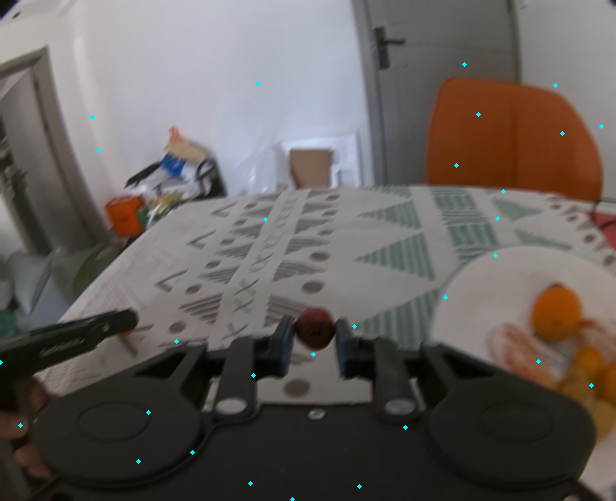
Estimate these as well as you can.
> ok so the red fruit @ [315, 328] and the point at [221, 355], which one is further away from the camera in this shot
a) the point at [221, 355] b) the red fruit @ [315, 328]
b
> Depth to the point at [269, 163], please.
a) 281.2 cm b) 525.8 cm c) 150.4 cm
c
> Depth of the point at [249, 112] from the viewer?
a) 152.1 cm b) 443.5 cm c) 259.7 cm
a
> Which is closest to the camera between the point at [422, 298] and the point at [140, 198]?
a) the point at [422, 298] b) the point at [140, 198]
a
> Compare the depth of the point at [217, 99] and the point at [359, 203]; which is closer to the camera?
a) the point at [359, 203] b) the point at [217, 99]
a
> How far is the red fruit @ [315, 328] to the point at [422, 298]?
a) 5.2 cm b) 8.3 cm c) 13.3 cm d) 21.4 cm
c
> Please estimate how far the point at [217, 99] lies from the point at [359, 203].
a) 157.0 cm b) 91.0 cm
a
